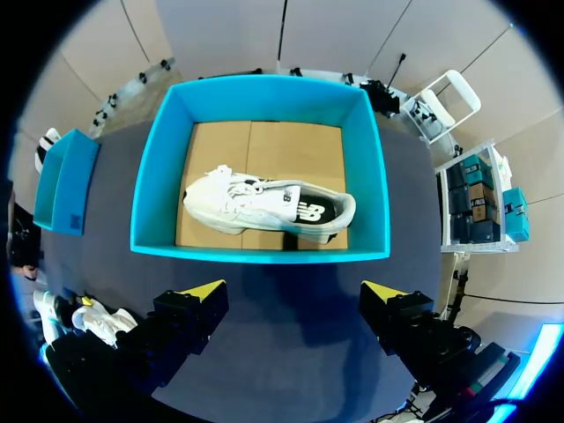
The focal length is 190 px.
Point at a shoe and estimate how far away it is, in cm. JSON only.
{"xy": [230, 202], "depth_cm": 26.5}
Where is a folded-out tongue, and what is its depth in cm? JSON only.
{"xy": [280, 202], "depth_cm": 25.7}
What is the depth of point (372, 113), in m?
0.27
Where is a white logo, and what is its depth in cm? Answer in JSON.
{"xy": [312, 211], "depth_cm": 32.1}
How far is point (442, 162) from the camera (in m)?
1.47
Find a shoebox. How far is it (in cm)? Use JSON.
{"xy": [267, 107], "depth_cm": 33.5}
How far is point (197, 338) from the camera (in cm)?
6.2
